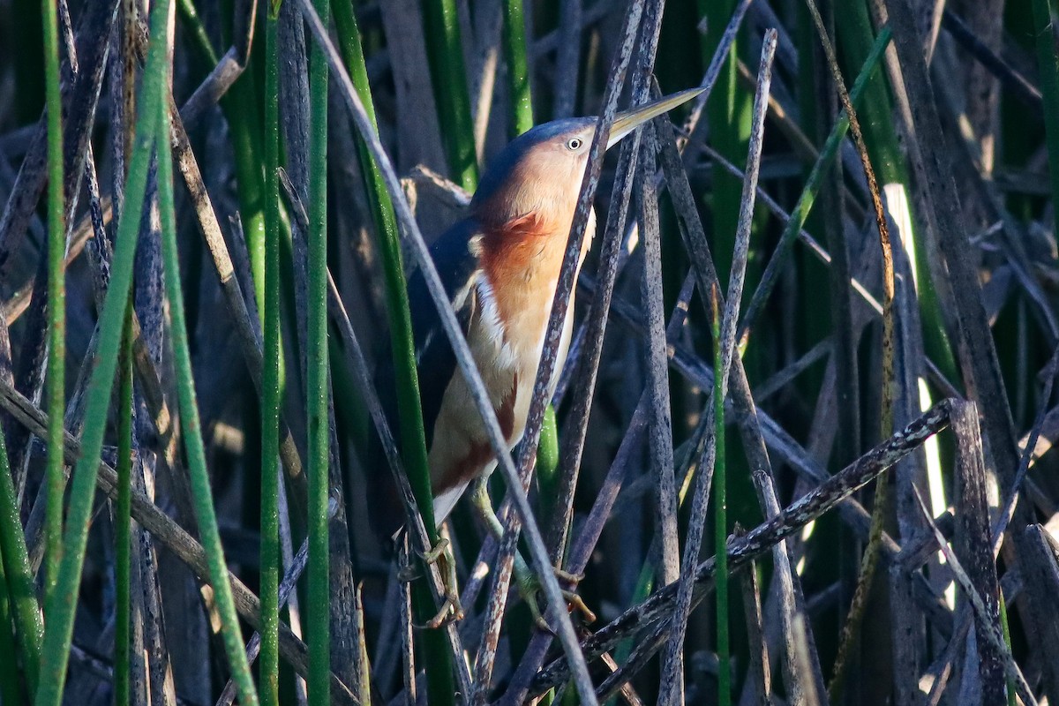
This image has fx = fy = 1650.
### Checking: how far is the surface at <925, 461> from my camera right now?
a: 71 cm
b: 107 cm
c: 47 cm
a

### Give me the range from the camera to the bird.
a: 41 cm
b: 140 cm
c: 76 cm
c

### Let me know the depth of the surface at <519, 176>.
a: 75 cm
b: 120 cm
a

### Am I right that the surface at <341, 149> is closer to the camera than the surface at <0, 570>, or not?
a: No
b: Yes
a

### What is the direct line distance between the surface at <341, 149> and the bird @ <502, 300>?
a: 6 cm
b: 3 cm
c: 2 cm
d: 11 cm
d

